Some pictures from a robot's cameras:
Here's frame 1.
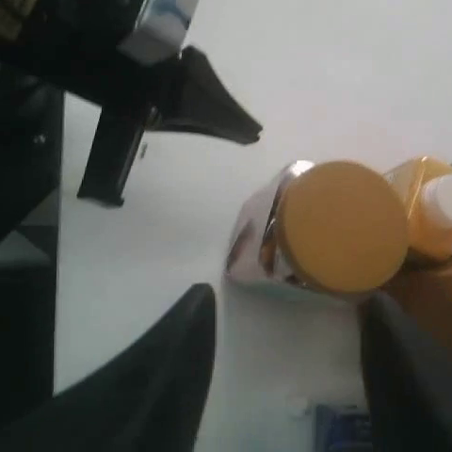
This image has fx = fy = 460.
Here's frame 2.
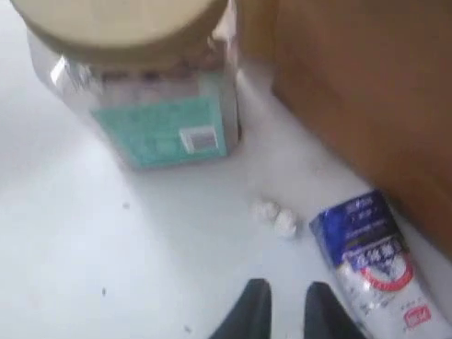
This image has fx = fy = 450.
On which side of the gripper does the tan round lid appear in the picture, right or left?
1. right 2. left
2. left
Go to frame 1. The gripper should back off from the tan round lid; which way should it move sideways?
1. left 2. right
1. left
